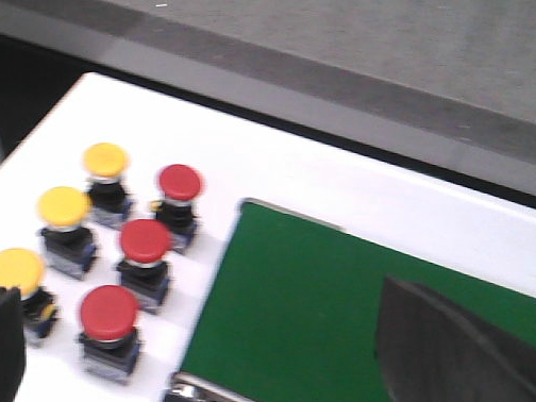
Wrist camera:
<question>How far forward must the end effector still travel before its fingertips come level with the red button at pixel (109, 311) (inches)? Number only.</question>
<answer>7.4</answer>
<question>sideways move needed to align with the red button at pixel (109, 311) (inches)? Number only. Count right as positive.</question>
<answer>-2.2</answer>
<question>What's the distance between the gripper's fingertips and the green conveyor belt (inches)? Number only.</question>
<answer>9.2</answer>
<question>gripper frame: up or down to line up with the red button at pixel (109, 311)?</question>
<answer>down</answer>
